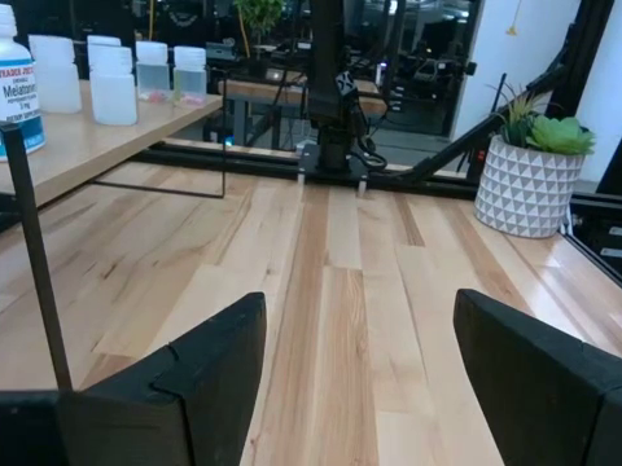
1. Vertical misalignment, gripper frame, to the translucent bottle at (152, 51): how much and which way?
8.9 cm up
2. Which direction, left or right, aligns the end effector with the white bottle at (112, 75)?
left
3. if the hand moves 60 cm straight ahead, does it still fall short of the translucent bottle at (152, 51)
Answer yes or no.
no
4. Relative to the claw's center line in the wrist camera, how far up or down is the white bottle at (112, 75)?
6.4 cm up
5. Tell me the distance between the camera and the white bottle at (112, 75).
34.7 cm
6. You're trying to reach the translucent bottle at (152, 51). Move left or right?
left
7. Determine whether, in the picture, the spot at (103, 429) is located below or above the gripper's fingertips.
below
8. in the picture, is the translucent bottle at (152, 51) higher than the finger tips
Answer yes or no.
yes
